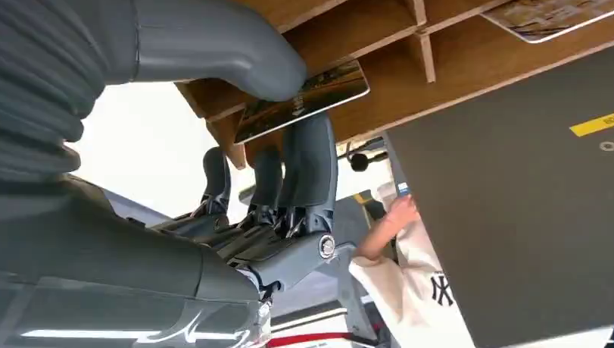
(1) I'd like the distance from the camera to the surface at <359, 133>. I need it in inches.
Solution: The surface at <359, 133> sits about 6.2 in away.
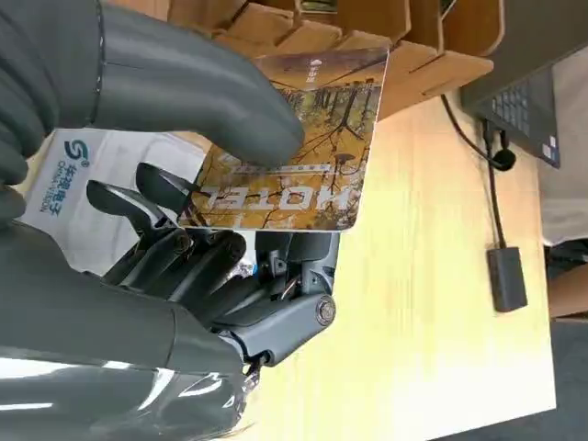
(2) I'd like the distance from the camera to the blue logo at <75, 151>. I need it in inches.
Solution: The blue logo at <75, 151> sits about 7.9 in away.
